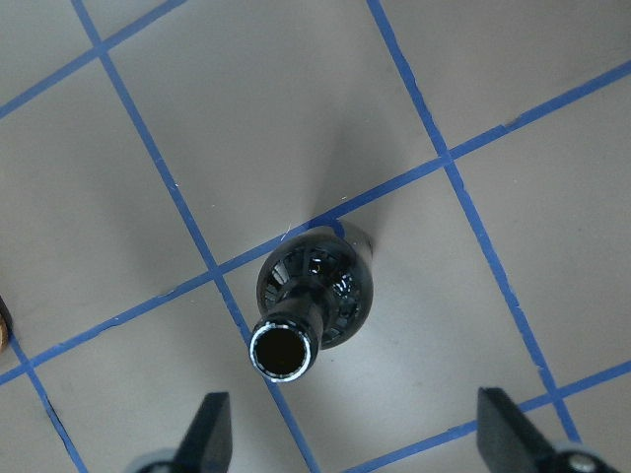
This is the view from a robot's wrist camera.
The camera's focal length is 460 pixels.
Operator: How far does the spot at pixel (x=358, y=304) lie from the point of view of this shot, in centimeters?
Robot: About 26.8 cm.
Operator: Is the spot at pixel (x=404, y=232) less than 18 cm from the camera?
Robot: No.
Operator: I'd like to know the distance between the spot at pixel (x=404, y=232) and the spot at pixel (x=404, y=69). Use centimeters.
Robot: About 14.3 cm.
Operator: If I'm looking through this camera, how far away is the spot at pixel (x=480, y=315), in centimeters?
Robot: About 41.4 cm.
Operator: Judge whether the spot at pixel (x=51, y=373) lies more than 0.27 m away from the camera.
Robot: Yes.
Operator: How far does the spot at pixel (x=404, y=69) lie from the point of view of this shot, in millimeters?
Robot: About 396 mm.
